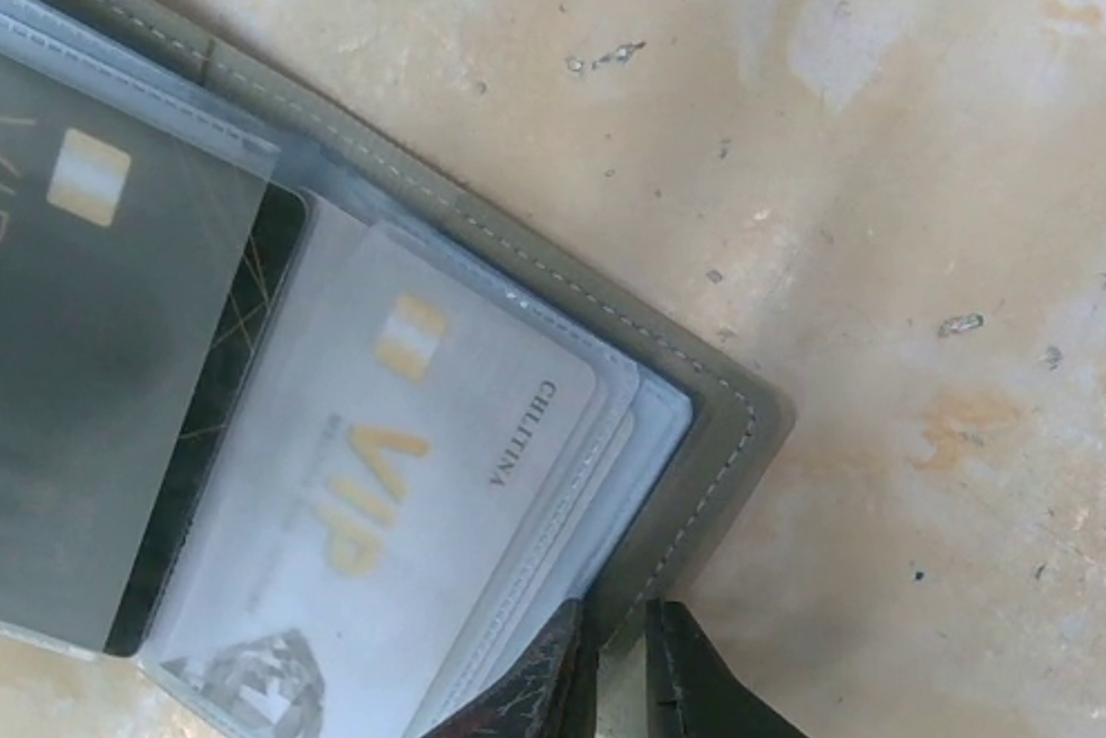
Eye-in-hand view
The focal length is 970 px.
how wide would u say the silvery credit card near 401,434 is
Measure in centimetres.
I'd say 4.7 centimetres.
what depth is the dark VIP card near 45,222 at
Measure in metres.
It's roughly 0.132 metres from the lens.
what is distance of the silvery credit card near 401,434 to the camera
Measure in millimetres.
Roughly 145 millimetres.
